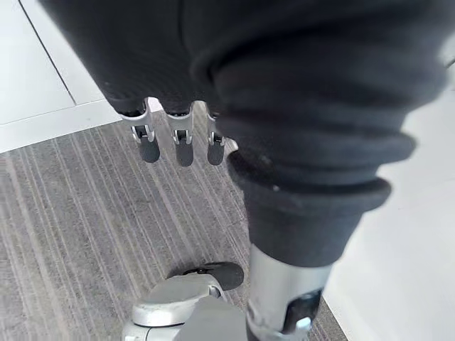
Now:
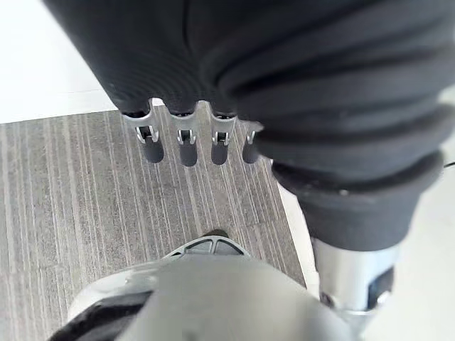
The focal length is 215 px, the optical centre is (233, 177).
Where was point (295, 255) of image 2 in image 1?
hidden
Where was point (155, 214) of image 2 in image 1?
[132, 235]
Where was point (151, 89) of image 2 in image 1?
on the gripper
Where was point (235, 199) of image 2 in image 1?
[215, 200]
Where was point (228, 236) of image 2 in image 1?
[217, 239]
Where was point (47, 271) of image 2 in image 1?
[16, 330]
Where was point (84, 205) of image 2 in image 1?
[46, 244]
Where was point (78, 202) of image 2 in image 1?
[39, 242]
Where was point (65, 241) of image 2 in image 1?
[31, 290]
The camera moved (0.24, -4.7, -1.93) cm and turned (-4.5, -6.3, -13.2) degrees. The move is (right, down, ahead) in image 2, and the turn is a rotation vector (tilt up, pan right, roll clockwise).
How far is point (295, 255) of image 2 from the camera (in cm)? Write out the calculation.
In image 1: hidden, so can't triangulate
Depth ≈ 54.7 cm
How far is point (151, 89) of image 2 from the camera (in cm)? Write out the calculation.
In image 1: it moves with the camera, so can't triangulate
Depth ≈ 8.7 cm
